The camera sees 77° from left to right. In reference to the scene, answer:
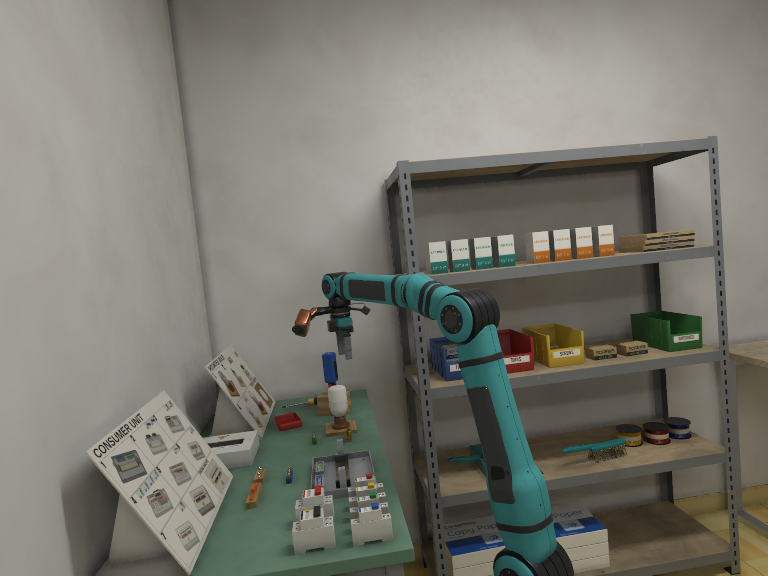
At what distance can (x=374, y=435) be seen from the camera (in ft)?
5.037

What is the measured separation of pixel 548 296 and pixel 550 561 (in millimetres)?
1319

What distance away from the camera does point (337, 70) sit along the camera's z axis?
2.024 meters

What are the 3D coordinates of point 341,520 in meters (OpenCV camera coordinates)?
(-0.092, 0.505, 1.054)

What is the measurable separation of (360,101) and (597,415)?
176.5cm

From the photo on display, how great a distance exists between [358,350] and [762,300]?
6.354 ft

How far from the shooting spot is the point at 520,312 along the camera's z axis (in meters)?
2.174

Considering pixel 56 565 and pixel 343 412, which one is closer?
pixel 56 565

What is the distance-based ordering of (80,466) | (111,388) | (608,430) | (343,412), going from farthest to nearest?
(608,430) > (343,412) > (111,388) > (80,466)

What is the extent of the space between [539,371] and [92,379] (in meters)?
1.427

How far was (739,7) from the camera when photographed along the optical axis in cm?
221.6

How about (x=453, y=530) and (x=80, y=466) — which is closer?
(x=80, y=466)

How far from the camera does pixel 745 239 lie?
228.3 cm

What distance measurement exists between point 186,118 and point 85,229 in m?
1.065

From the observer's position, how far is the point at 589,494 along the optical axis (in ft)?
7.419

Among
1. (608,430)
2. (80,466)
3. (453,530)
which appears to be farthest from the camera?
(608,430)

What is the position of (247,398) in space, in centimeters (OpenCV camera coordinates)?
(-48.6, 39.3, 172.6)

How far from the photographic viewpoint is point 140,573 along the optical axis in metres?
0.931

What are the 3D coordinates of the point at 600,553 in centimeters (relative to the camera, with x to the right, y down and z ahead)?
(83.2, 102.0, 186.3)

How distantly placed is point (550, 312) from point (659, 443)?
680mm

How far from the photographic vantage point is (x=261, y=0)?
1974mm

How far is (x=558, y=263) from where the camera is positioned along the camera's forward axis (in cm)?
175.2

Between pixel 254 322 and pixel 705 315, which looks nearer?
pixel 254 322
